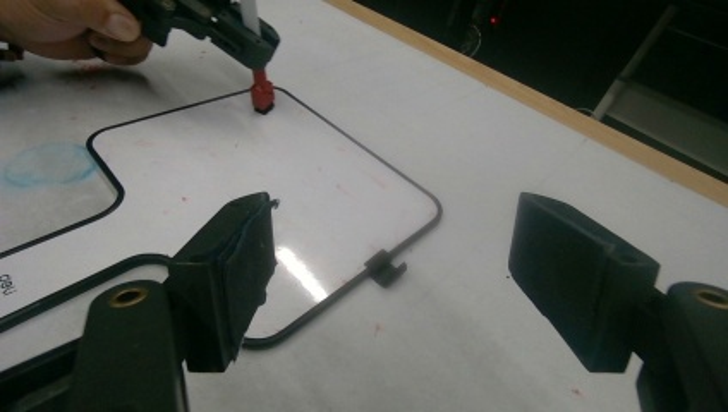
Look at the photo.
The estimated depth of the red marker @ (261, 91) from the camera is 28.9 cm.
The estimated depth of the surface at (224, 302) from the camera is 6.9 cm.
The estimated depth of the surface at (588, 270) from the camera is 7.4 cm.
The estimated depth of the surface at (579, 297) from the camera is 7.6 cm.
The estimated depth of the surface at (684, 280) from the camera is 24.9 cm.
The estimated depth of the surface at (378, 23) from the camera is 51.8 cm.
